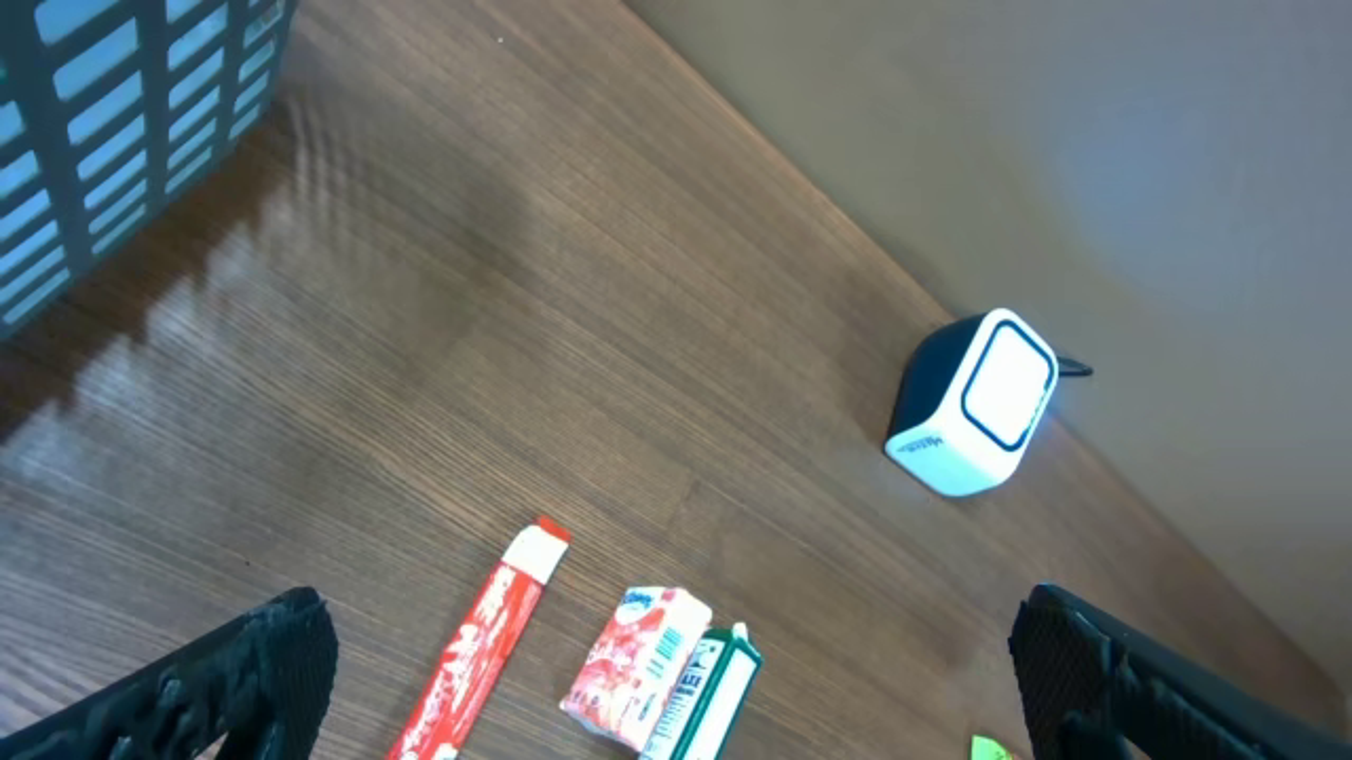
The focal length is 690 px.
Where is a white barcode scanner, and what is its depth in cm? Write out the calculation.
Position in the image: (979, 378)
Endpoints: (927, 484), (1013, 313)
Size in pixels = sqrt((1013 - 927)^2 + (484 - 313)^2) = 191 px
Real size ≈ 14.4 cm
Depth = focal length * real size / size in pixels = 690 * 14.4 / 191 = 52.0 cm
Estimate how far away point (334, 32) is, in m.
0.380
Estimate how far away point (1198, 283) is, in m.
0.502
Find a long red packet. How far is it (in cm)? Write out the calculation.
Position in the image: (486, 636)
Endpoints: (456, 632), (506, 659)
Size in pixels = sqrt((506 - 456)^2 + (659 - 632)^2) = 57 px
Real size ≈ 2.8 cm
Depth = focal length * real size / size in pixels = 690 * 2.8 / 57 = 33.9 cm
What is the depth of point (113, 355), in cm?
28.9
